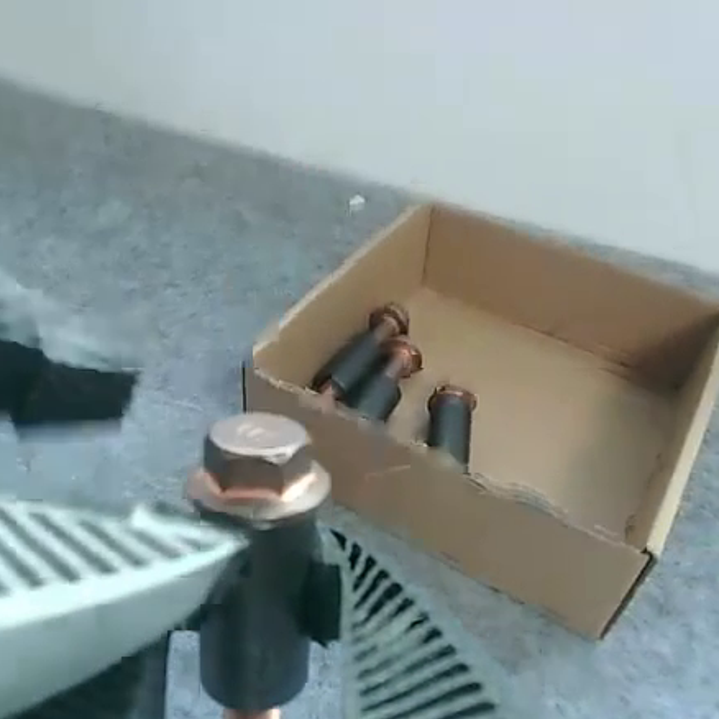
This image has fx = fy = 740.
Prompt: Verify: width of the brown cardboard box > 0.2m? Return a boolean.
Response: False

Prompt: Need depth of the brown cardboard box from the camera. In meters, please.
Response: Approx. 0.368m

